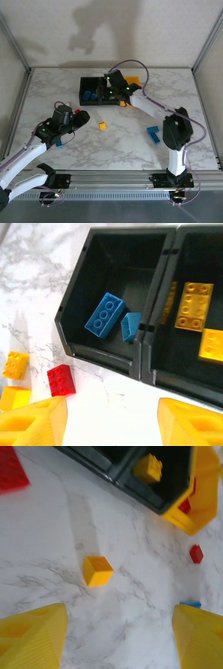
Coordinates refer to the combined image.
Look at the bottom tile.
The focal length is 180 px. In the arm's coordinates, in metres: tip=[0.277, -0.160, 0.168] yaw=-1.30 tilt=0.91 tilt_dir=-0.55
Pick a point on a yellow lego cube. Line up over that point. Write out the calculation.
Yellow lego cube: pixel (96, 571)
Spot straight below the gripper: (28, 587)
Offset right in the picture: about 0.074 m
Offset up in the picture: about 0.018 m
Picture right, in the arm's axes = (cos(yaw), sin(yaw)) = (cos(-1.30), sin(-1.30)) = (0.267, -0.964)
Picture up, in the arm's axes = (-sin(yaw), cos(yaw)) = (0.964, 0.267)
Move = offset right * picture right + offset up * picture up = 0.074 * (0.267, -0.964) + 0.018 * (0.964, 0.267) = (0.037, -0.067) m
Target = tip + move = (0.277, -0.160) + (0.037, -0.067) = (0.314, -0.227) m
Distance to move = sqrt(0.037^2 + (-0.067)^2) = 0.077 m
Lined up before moving (within 0.02 m)? 0.077 >= 0.02, so no
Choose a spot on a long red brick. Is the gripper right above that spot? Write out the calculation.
Long red brick: pixel (2, 467)
Spot straight below the gripper: (28, 587)
Offset right in the picture: about -0.035 m
Offset up in the picture: about 0.122 m
Picture right, in the arm's axes = (cos(yaw), sin(yaw)) = (cos(-1.30), sin(-1.30)) = (0.267, -0.964)
Picture up, in the arm's axes = (-sin(yaw), cos(yaw)) = (0.964, 0.267)
Move = offset right * picture right + offset up * picture up = -0.035 * (0.267, -0.964) + 0.122 * (0.964, 0.267) = (0.108, 0.066) m
Target = tip + move = (0.277, -0.160) + (0.108, 0.066) = (0.385, -0.094) m
Distance to move = sqrt(0.108^2 + 0.066^2) = 0.127 m
Lined up (within 0.02 m)? 0.127 >= 0.02, so no
